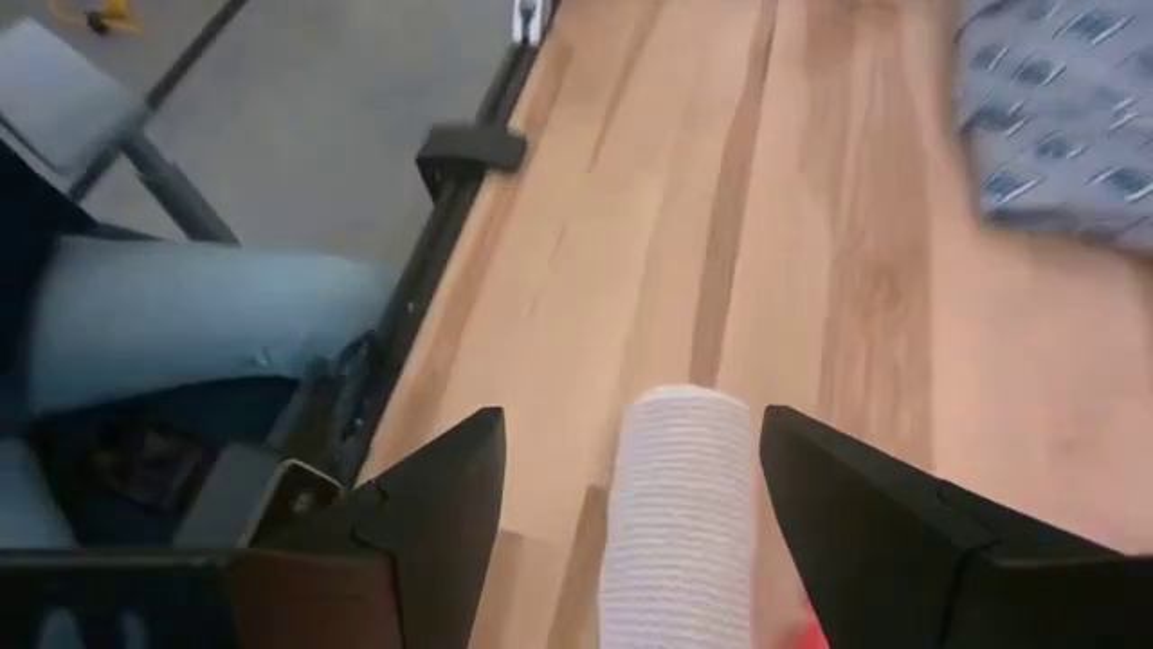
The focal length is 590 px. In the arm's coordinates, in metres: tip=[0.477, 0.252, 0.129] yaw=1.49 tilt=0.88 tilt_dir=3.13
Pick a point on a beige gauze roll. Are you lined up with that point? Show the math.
Beige gauze roll: pixel (681, 514)
Where the gripper would land if it went straight down: (632, 535)
Gap right in the picture ≈ 0.017 m
Gap up in the picture ≈ 0.005 m
Picture right, in the arm's axes = (cos(yaw), sin(yaw)) = (cos(1.49), sin(1.49)) = (0.081, 0.997)
Picture up, in the arm's axes = (-sin(yaw), cos(yaw)) = (-0.997, 0.081)
Move = gap right × picture right + gap up × picture up = 0.017 × (0.081, 0.997) + 0.005 × (-0.997, 0.081) = (-0.004, 0.017) m
Goal = tip + move = (0.477, 0.252) + (-0.004, 0.017) = (0.473, 0.269) m
Distance to move = √((-0.004)² + 0.017²) = 0.017 m
Lined up (within 0.02 m)? 0.017 < 0.02, so yes
